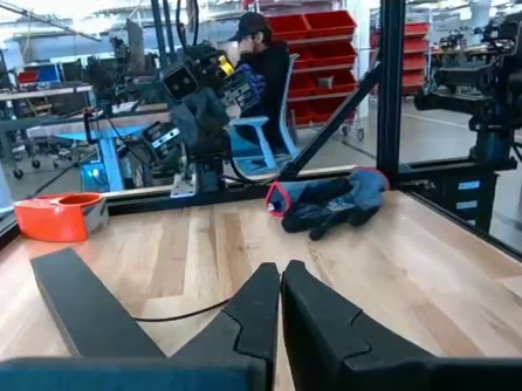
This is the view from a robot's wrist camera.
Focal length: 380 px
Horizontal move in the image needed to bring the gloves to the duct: left.
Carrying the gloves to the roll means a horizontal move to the left in the frame.
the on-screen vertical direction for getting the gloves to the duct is down
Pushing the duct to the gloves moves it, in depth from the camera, farther
